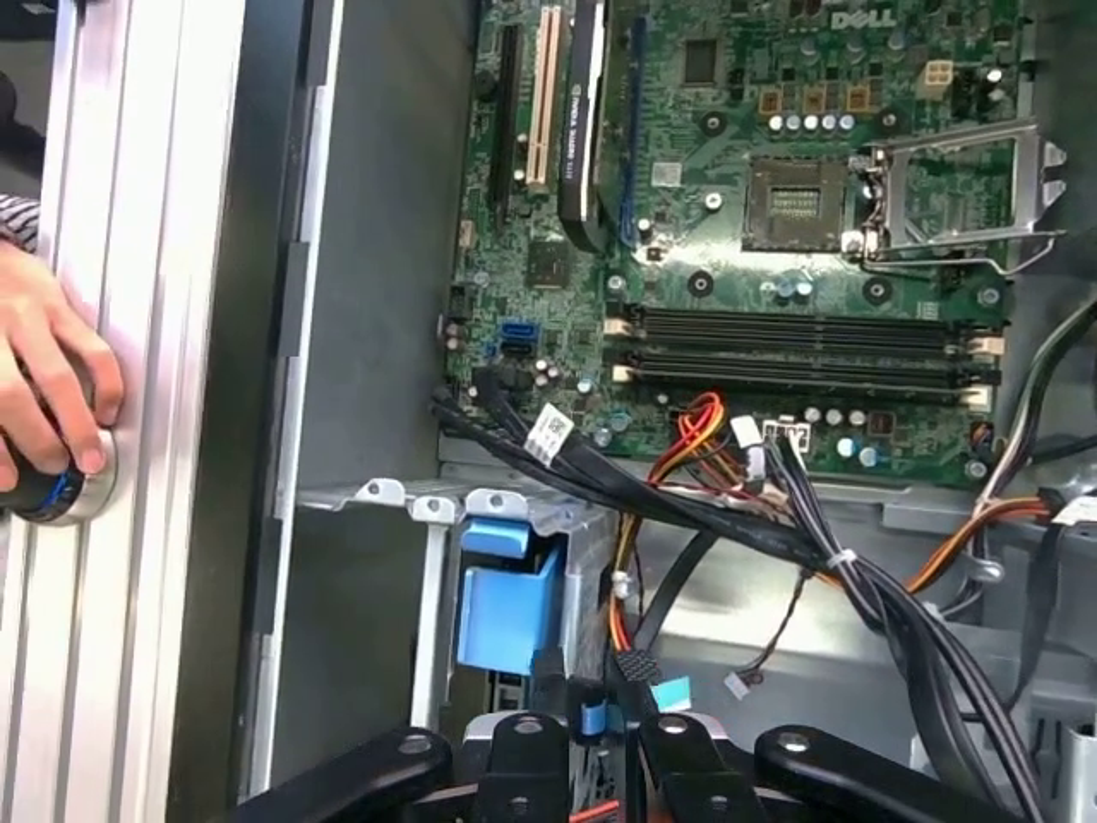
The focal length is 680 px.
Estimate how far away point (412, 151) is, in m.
0.286
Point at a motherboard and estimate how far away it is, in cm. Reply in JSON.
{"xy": [748, 201], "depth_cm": 30.6}
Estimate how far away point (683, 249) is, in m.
0.314
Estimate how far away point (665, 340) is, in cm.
30.5
